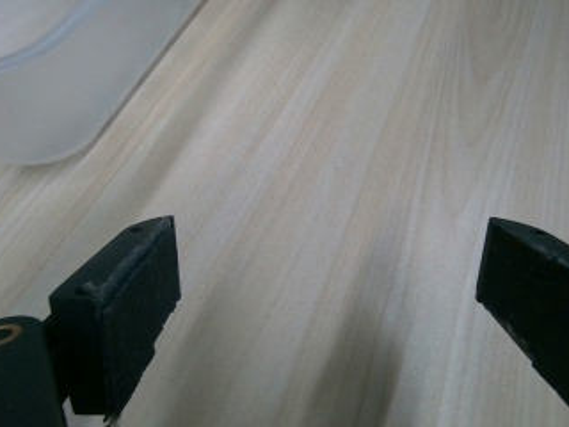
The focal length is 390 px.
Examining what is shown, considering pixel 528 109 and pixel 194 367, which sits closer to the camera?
pixel 194 367

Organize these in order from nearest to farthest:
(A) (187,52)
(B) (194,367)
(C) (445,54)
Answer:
(B) (194,367), (A) (187,52), (C) (445,54)

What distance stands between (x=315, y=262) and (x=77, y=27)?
0.10 metres

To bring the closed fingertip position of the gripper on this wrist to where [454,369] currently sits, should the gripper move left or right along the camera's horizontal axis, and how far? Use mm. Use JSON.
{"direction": "right", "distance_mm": 42}

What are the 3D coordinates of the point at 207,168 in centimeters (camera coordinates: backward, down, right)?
(-14.5, -1.7, -2.9)

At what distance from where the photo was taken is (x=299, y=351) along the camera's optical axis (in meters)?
0.12

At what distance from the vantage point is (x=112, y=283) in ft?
0.22

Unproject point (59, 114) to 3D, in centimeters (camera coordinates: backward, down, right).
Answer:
(-11.7, -3.0, -6.7)

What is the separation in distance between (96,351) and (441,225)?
4.89 inches

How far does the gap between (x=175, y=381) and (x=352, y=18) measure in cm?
18.4

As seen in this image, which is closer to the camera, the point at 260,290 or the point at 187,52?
the point at 260,290

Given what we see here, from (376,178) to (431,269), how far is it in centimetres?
4.1

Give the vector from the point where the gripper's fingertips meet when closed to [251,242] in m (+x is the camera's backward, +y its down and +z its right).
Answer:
(-0.021, 0.003, -0.024)

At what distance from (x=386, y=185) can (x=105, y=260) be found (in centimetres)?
10.9

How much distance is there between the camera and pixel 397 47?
0.19 meters

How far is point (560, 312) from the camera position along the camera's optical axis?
6.2cm

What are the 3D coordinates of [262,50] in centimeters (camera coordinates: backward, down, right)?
(-17.8, -7.5, -1.0)

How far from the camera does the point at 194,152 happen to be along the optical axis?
0.485 ft

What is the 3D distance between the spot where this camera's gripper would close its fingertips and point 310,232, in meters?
0.03

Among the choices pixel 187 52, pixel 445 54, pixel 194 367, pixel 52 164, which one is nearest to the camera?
pixel 194 367

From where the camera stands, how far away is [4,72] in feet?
0.30

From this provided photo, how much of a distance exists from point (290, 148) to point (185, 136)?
41 mm

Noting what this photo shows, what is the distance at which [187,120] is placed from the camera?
0.15 metres

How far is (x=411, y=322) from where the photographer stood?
0.417ft

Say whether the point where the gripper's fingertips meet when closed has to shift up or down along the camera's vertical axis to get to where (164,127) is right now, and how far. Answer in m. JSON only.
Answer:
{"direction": "up", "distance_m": 0.041}

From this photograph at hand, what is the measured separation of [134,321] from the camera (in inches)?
2.88

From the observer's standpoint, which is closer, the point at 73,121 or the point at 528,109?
the point at 73,121
